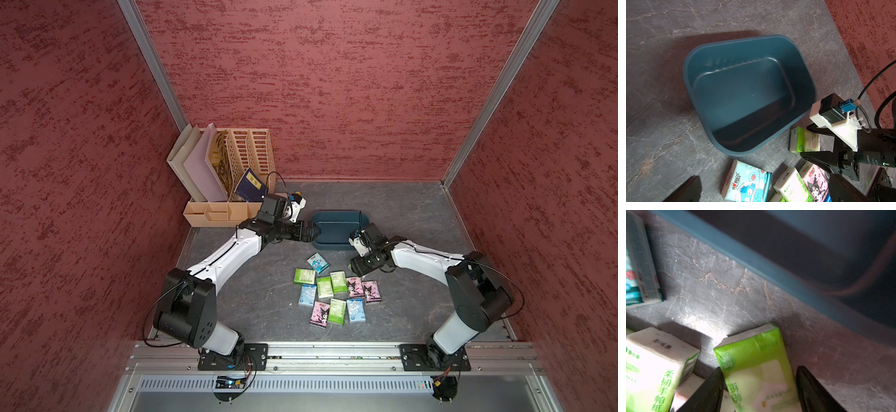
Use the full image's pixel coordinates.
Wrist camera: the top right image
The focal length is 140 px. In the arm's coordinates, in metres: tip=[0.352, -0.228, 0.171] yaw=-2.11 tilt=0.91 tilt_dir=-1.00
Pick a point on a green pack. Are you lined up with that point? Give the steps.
Green pack: at (802, 139)
Where the gripper would land if lowered straight down: (717, 164)
Error right in the image ≈ 0.170 m
Error up in the image ≈ 0.043 m
Image right, in the arm's axes = (cos(yaw), sin(yaw)) = (cos(-2.11), sin(-2.11)) = (-0.513, -0.858)
Image up, in the arm's axes = (-sin(yaw), cos(yaw)) = (0.858, -0.513)
Move = error right × image right + error up × image up = 0.170 × (-0.513, -0.858) + 0.043 × (0.858, -0.513) = (-0.050, -0.168) m
Goal = tip + move = (0.352, -0.228) + (-0.050, -0.168) = (0.302, -0.396) m
Length of the move = √((-0.050)² + (-0.168)²) = 0.175 m
Lined up (within 0.02 m)? 0.175 ≥ 0.02, so no
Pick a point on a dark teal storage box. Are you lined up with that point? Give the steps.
Dark teal storage box: at (740, 54)
Where the gripper would land if lowered straight down: (717, 164)
Error right in the image ≈ 0.016 m
Error up in the image ≈ 0.191 m
Image right, in the arm's axes = (cos(yaw), sin(yaw)) = (cos(-2.11), sin(-2.11)) = (-0.513, -0.858)
Image up, in the arm's axes = (-sin(yaw), cos(yaw)) = (0.858, -0.513)
Move = error right × image right + error up × image up = 0.016 × (-0.513, -0.858) + 0.191 × (0.858, -0.513) = (0.156, -0.112) m
Goal = tip + move = (0.352, -0.228) + (0.156, -0.112) = (0.508, -0.340) m
Length of the move = √(0.156² + (-0.112)²) = 0.192 m
Lined up (within 0.02 m)? 0.192 ≥ 0.02, so no
